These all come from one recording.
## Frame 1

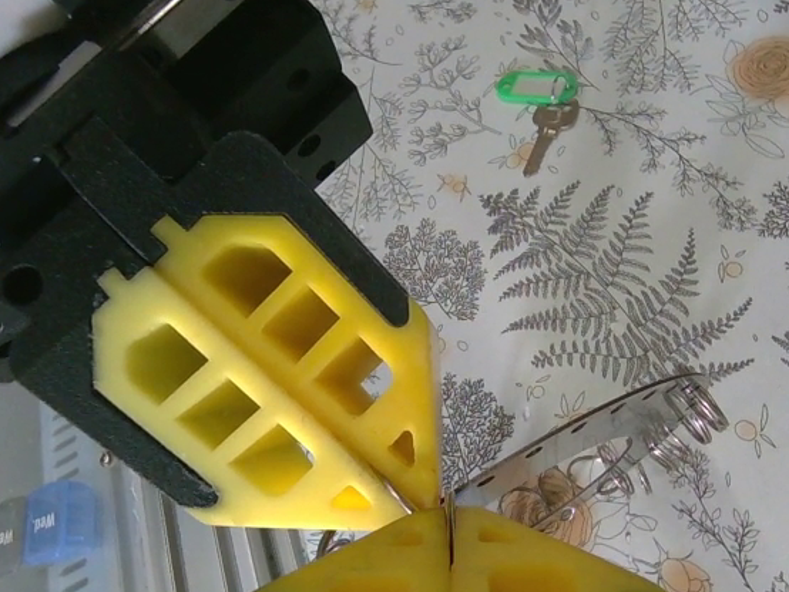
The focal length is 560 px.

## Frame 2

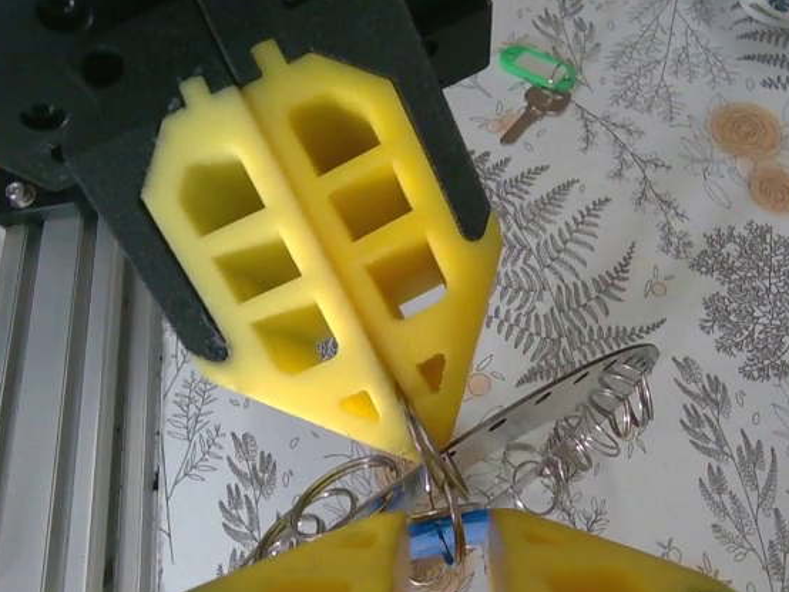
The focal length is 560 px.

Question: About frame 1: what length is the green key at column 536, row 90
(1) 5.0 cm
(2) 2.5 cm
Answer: 1

